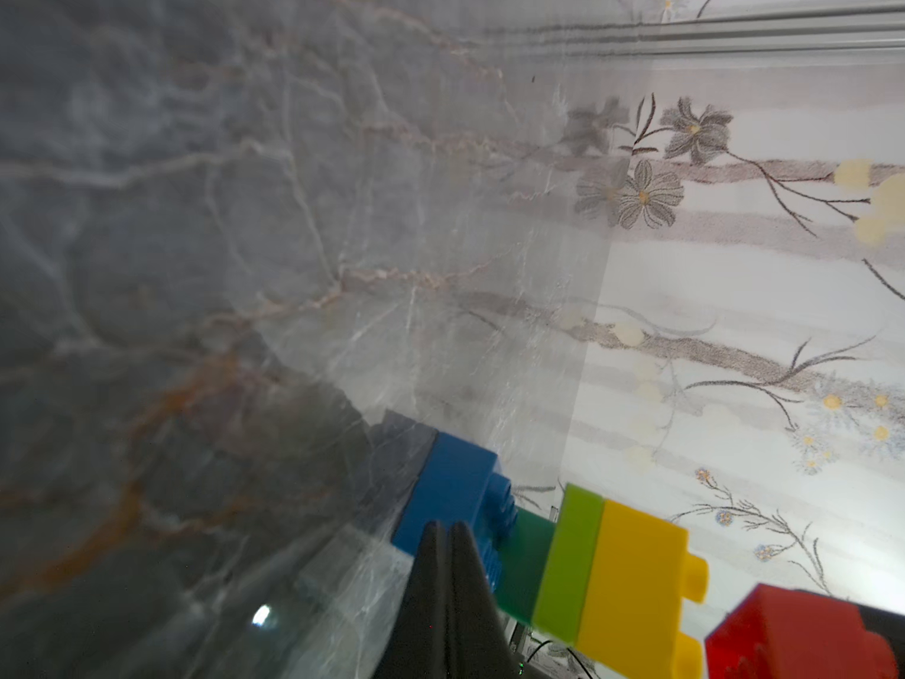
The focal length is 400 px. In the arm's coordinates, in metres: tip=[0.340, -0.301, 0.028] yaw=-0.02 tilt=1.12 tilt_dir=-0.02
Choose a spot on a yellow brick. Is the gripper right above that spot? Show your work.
Yellow brick: pixel (645, 574)
Spot straight below the gripper: (385, 518)
Error right in the image ≈ 0.015 m
Error up in the image ≈ -0.003 m
Image right, in the arm's axes = (cos(yaw), sin(yaw)) = (cos(-0.02), sin(-0.02)) = (1.000, -0.020)
Image up, in the arm's axes = (-sin(yaw), cos(yaw)) = (0.020, 1.000)
Move = error right · image right + error up · image up = 0.015 · (1.000, -0.020) + (-0.003) · (0.020, 1.000) = (0.015, -0.003) m
Goal = tip + move = (0.340, -0.301) + (0.015, -0.003) = (0.355, -0.304) m
Distance to move = √(0.015² + (-0.003)²) = 0.015 m
Lined up (within 0.02 m)? 0.015 < 0.02, so yes
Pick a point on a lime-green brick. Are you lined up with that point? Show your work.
Lime-green brick: pixel (563, 588)
Spot straight below the gripper: (385, 518)
Error right in the image ≈ 0.007 m
Error up in the image ≈ -0.007 m
Image right, in the arm's axes = (cos(yaw), sin(yaw)) = (cos(-0.02), sin(-0.02)) = (1.000, -0.020)
Image up, in the arm's axes = (-sin(yaw), cos(yaw)) = (0.020, 1.000)
Move = error right · image right + error up · image up = 0.007 · (1.000, -0.020) + (-0.007) · (0.020, 1.000) = (0.007, -0.007) m
Goal = tip + move = (0.340, -0.301) + (0.007, -0.007) = (0.347, -0.308) m
Distance to move = √(0.007² + (-0.007)²) = 0.010 m
Lined up (within 0.02 m)? 0.010 < 0.02, so yes
